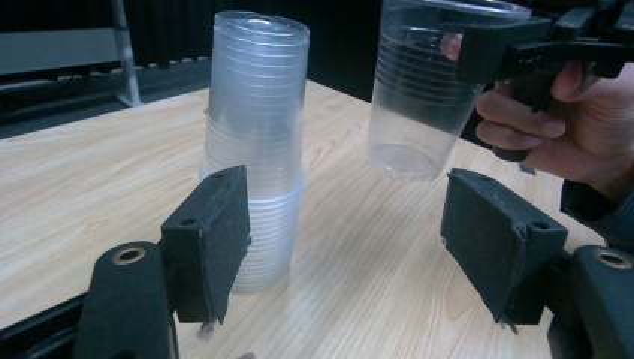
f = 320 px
How far is the spot at pixel (377, 284) from where the picture was taken (cm)? Reply in plain English.
Answer: Around 27.2 centimeters.
Would the single cup @ (426, 90) be more than 9 centimeters from the camera in this shot?
Answer: yes
Distance from camera to the spot at pixel (127, 17) minus distance to the spot at pixel (222, 118): what is it (cm)? Reply in plain English.
Answer: Around 175.7 centimeters, I think.
